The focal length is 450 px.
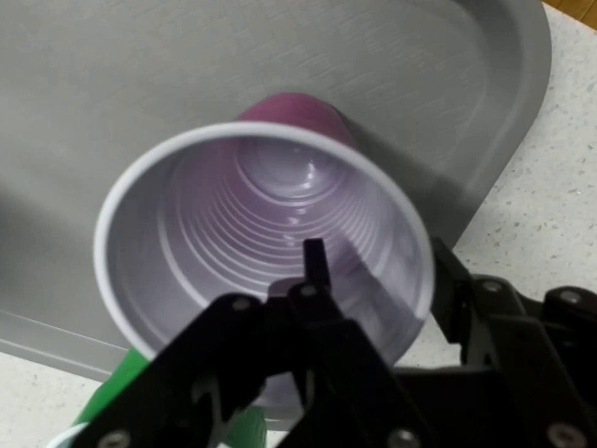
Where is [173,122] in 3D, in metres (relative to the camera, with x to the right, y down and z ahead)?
(-0.063, -0.051, 0.228)

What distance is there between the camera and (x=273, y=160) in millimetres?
224

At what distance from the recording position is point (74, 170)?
0.24m

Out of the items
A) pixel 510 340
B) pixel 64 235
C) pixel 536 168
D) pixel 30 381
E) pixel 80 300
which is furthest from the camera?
pixel 30 381

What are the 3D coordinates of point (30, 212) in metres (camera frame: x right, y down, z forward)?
(-0.155, -0.007, 0.260)

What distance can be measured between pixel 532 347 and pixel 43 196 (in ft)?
0.83

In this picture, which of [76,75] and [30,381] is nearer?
[76,75]

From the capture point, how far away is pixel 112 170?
9.60 inches

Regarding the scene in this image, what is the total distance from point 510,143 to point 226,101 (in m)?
0.14

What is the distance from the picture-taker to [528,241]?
0.25 m

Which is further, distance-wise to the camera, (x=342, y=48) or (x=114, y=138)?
(x=114, y=138)

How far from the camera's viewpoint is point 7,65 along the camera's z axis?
0.22 metres

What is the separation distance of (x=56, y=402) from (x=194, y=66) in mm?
285

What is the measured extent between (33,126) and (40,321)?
13.9 centimetres

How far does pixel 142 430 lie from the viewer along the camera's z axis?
0.265 ft

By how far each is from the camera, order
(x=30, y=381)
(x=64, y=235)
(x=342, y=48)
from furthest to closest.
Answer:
1. (x=30, y=381)
2. (x=64, y=235)
3. (x=342, y=48)

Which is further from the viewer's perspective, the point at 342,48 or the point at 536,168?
the point at 536,168

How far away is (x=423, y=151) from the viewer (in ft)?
0.75

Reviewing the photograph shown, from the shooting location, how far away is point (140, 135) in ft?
0.76

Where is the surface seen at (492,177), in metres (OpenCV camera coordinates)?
(0.091, -0.022, 0.216)

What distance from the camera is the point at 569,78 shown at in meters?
0.21

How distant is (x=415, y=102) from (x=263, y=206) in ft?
0.29

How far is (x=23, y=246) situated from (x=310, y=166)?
7.20 inches
